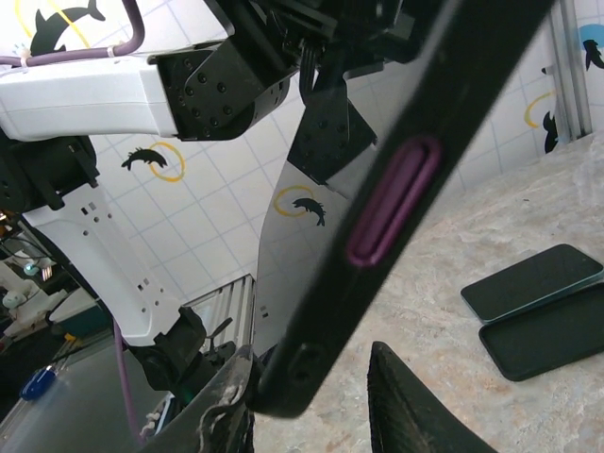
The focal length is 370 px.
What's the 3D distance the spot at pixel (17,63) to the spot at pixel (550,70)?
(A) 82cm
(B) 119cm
(A)
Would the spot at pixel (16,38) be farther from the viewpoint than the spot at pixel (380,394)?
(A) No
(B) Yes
(B)
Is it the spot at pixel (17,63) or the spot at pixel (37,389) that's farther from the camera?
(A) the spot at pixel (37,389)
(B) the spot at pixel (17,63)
(A)
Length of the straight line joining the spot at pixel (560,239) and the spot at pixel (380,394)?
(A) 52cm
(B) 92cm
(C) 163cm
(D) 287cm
(A)
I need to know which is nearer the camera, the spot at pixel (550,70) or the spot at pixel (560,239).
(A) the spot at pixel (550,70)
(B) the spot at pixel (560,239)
(B)
